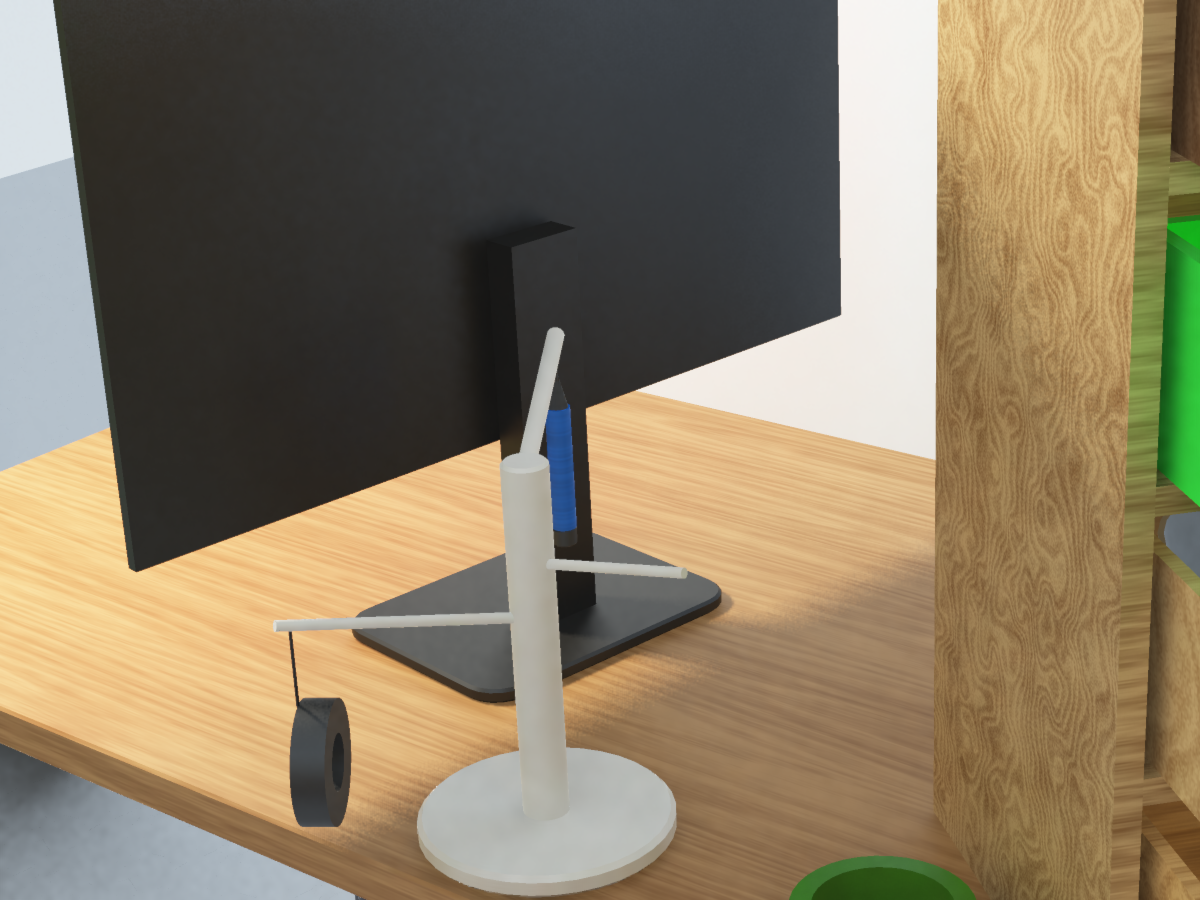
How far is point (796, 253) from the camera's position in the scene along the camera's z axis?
1.73 m

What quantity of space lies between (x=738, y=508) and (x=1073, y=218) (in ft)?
2.53

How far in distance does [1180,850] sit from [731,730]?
0.30 m

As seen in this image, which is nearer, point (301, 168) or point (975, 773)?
point (975, 773)

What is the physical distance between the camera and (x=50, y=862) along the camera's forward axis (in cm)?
291.9

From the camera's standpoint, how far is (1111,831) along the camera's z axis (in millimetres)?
1101

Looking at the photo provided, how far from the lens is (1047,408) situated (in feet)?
3.67

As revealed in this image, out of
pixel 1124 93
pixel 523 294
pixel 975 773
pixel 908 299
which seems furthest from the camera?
pixel 908 299

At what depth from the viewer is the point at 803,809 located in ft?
4.57

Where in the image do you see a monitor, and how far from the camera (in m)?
(431, 253), 1.498 m

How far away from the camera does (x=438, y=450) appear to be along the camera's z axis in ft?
5.06

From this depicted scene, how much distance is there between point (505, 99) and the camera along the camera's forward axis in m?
1.51

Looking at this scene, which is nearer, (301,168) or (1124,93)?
(1124,93)

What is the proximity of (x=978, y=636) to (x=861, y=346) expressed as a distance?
652 millimetres

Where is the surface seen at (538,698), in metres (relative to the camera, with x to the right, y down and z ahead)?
(-0.035, 0.140, 1.338)

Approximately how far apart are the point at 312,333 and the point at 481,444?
16.6 cm

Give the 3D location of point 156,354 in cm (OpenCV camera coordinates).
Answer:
(-25.7, -5.5, 137.8)

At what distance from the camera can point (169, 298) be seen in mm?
1375
